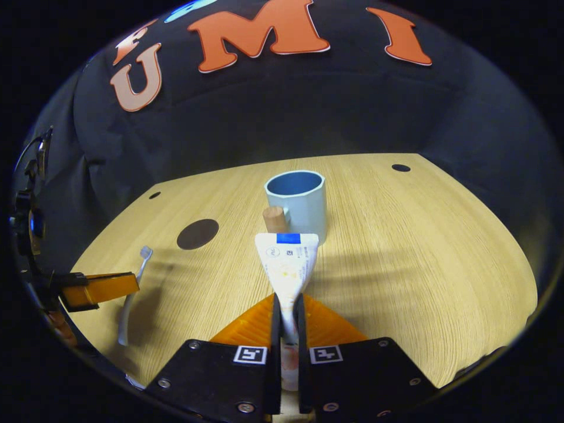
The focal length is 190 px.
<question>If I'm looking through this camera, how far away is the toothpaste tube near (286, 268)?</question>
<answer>0.138 m.</answer>
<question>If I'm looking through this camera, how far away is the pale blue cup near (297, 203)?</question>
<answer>0.208 m.</answer>
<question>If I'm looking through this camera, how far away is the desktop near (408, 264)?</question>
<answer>0.189 m.</answer>
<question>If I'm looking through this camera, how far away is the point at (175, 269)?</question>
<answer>0.257 m.</answer>
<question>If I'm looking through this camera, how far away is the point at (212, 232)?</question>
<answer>0.323 m.</answer>
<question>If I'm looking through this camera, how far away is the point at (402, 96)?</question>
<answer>0.347 m.</answer>
